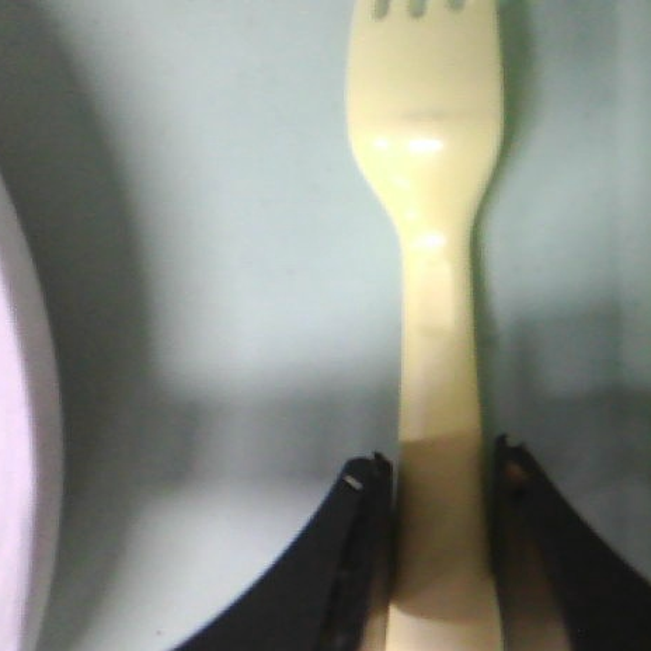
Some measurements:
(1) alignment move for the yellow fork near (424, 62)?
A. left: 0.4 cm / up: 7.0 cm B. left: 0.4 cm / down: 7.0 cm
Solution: A. left: 0.4 cm / up: 7.0 cm
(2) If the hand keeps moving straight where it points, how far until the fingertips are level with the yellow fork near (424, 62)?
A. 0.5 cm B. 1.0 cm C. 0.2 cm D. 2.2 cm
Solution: D. 2.2 cm
